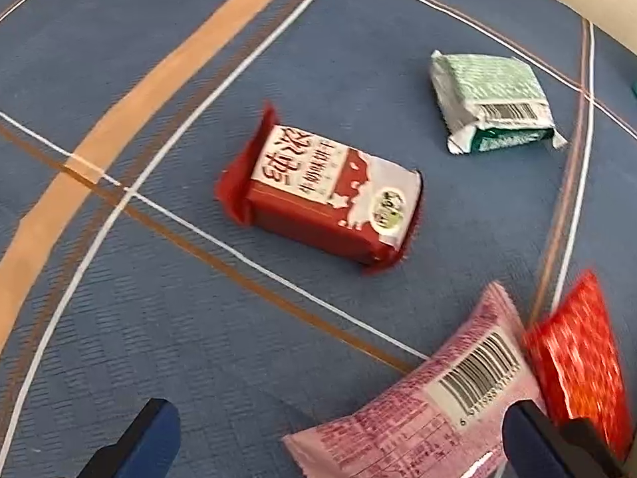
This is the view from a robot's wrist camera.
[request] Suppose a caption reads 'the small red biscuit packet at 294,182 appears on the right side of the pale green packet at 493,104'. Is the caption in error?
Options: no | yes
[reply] yes
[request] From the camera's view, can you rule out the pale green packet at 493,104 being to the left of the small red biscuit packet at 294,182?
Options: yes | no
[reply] yes
